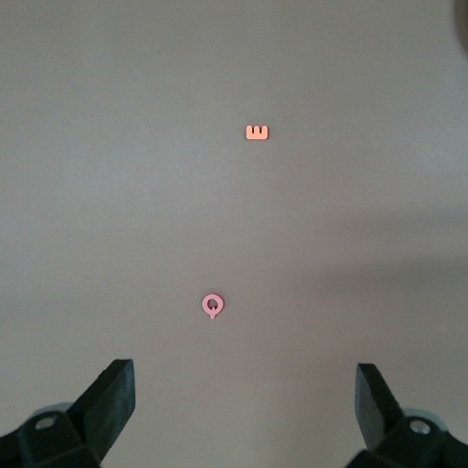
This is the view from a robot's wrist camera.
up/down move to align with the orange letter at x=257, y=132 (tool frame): 18.3 centimetres up
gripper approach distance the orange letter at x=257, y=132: 40.7 centimetres
